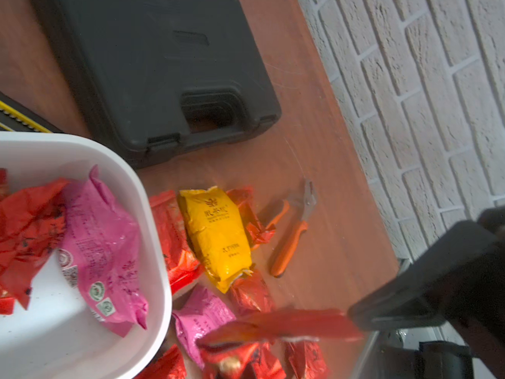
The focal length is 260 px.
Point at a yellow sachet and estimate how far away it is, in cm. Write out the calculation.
Pixel: (212, 217)
Endpoints: (204, 190), (231, 282)
Span in the image = sqrt((231 - 204)**2 + (282 - 190)**2) = 96 px
Actual span ~ 10.2 cm
Distance = focal length * actual span / span in the image = 260 * 10.2 / 96 = 27.6 cm
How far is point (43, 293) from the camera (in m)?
0.20
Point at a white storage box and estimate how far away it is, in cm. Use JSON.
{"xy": [30, 364], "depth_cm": 19.3}
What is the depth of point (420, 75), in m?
0.52
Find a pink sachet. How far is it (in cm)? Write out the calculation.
Pixel: (99, 250)
Endpoints: (59, 256), (139, 247)
Span in the image = sqrt((139 - 59)**2 + (256 - 247)**2) = 81 px
Actual span ~ 6.2 cm
Distance = focal length * actual span / span in the image = 260 * 6.2 / 81 = 19.9 cm
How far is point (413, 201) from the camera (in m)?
0.61
